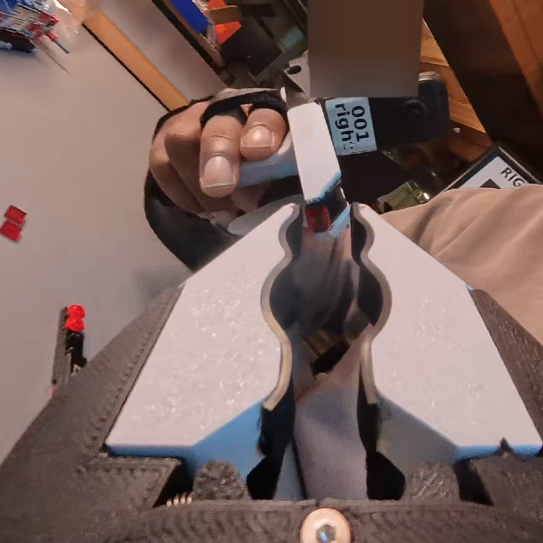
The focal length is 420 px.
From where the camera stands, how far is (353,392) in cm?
31.2

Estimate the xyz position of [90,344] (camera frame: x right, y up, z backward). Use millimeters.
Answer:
(-81, -33, -211)

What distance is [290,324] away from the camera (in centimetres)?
43.5

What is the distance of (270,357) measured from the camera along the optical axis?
8.0 cm

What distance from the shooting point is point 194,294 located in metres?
0.10

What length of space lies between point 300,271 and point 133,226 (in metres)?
0.15

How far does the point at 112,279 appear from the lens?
0.850 ft

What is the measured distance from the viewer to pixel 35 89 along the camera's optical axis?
35.2 cm

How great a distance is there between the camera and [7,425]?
157 mm

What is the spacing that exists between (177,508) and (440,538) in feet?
0.11

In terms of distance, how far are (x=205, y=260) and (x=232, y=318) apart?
0.27 metres

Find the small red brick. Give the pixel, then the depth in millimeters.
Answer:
[316, 216], 150 millimeters

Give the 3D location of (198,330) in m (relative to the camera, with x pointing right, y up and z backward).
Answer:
(-0.014, -0.011, -0.088)

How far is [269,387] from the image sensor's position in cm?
7.4
